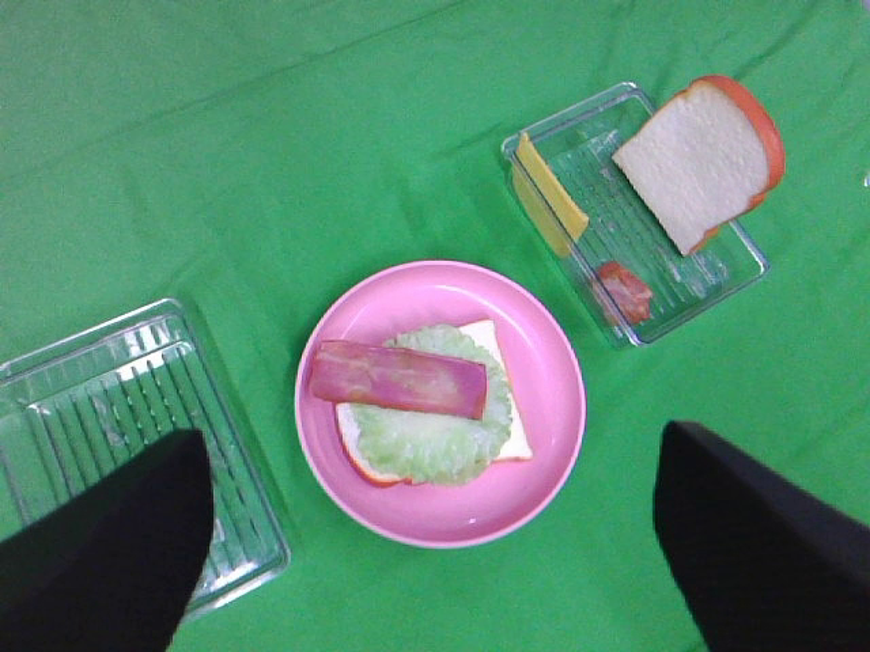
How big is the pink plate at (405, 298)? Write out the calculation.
Actual span ≈ 20.8 cm
Opposite edges: (295, 404), (585, 404)
Span in the image = 585 - 295 = 290 px
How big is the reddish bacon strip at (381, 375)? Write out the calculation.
Actual span ≈ 12.4 cm
Opposite edges: (313, 367), (485, 388)
Span in the image = √((485 - 313)² + (388 - 367)²) = 173 px
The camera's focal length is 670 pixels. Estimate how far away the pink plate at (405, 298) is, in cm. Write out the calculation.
Distance from the camera = focal length · actual span / span in the image = 670 · 20.8 / 290 = 48.1 cm
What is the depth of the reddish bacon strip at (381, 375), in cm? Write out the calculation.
Distance from the camera = focal length · actual span / span in the image = 670 · 12.4 / 173 = 48.0 cm
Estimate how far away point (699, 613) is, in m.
0.11
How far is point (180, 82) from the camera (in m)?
0.56
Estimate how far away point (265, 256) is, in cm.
52.4
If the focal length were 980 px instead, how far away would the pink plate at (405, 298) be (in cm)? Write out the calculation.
Distance from the camera = focal length · actual span / span in the image = 980 · 20.8 / 290 = 70.3 cm
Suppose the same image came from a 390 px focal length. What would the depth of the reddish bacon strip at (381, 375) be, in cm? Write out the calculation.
Distance from the camera = focal length · actual span / span in the image = 390 · 12.4 / 173 = 28.0 cm
